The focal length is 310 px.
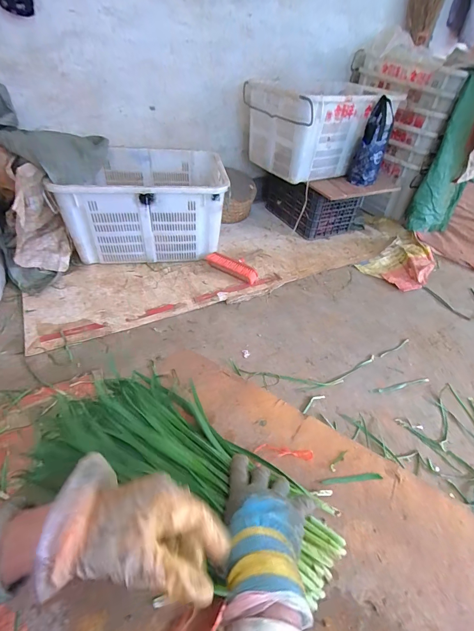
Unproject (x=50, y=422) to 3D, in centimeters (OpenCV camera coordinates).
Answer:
(-29.8, 17.1, 49.4)

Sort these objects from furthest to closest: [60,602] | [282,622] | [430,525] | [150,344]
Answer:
[150,344] → [430,525] → [60,602] → [282,622]

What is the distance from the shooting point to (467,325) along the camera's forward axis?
49.50 inches

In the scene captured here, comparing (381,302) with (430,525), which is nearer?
(430,525)

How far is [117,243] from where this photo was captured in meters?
1.27

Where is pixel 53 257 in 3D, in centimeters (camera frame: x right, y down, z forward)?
(-73.1, -23.3, 122.8)

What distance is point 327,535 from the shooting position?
1.099ft

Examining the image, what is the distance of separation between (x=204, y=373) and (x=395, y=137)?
6.208 feet

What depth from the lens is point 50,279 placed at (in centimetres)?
123.9

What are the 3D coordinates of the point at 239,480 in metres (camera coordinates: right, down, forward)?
(0.003, 0.192, 0.359)

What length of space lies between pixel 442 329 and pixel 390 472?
989mm

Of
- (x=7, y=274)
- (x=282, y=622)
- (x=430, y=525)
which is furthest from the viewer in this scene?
(x=7, y=274)

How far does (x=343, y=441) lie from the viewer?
48.9 cm

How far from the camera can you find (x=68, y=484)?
242mm

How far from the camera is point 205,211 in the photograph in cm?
125.9

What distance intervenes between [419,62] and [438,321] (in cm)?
138.8

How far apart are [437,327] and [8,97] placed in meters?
1.87

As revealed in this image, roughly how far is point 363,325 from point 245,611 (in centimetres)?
112.3

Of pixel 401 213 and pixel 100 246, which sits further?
pixel 401 213

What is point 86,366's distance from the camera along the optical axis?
964 mm

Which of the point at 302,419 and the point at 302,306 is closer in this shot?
the point at 302,419

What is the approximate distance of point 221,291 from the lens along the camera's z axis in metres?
1.26

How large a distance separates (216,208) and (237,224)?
0.49 metres
